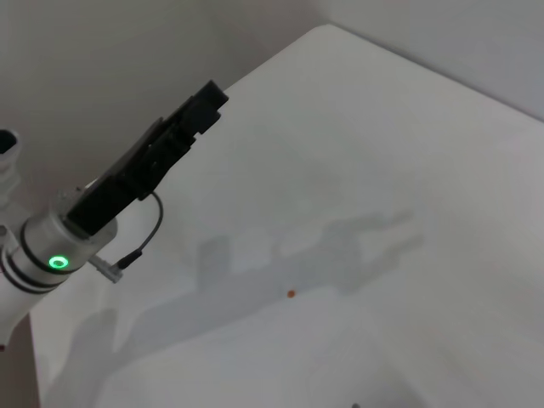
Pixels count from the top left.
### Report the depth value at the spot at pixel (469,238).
~46.2 cm

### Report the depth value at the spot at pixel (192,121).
~35.3 cm

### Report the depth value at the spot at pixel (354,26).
~71.6 cm

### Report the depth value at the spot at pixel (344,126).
~63.2 cm

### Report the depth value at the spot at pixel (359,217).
~53.1 cm

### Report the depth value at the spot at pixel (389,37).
~64.9 cm

